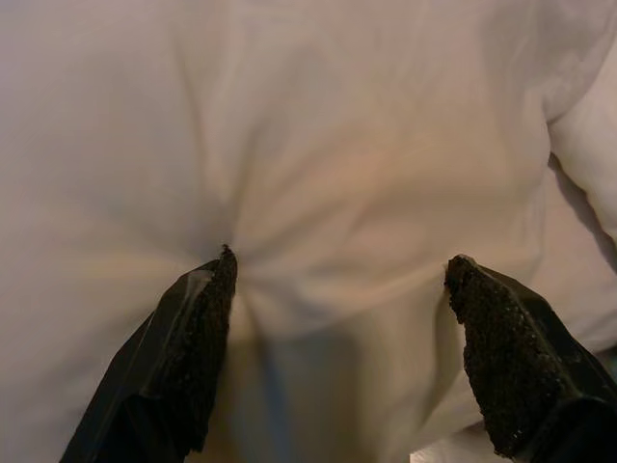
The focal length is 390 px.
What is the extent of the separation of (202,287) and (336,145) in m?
0.050

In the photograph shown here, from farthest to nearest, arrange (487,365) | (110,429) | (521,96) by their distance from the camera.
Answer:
(521,96)
(487,365)
(110,429)

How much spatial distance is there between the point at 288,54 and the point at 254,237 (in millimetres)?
48

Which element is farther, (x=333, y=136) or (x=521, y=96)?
(x=521, y=96)

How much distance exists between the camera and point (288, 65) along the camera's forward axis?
0.101m

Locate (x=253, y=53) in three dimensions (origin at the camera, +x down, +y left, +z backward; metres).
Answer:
(-0.043, 0.013, -0.098)

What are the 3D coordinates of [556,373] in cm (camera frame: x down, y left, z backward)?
(2.6, -4.5, -7.1)

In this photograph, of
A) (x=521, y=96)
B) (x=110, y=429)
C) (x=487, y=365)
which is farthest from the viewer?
(x=521, y=96)

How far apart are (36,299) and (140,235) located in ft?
0.084

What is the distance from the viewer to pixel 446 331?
116 millimetres

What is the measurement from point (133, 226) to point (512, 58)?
13.9 cm

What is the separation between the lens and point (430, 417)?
4.61 inches

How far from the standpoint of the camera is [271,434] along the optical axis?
0.336 ft

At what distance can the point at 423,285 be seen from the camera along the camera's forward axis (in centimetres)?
11.4

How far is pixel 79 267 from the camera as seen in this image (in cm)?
9.1

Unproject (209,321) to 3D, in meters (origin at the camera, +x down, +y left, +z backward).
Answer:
(0.021, 0.021, -0.088)

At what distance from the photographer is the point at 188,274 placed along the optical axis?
3.58 inches

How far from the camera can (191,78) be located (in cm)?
9.6

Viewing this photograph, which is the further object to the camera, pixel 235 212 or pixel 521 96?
pixel 521 96

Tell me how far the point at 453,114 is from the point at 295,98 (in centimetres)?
5.1

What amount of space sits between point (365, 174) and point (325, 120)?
18 mm

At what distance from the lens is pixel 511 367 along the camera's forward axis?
8.3 cm
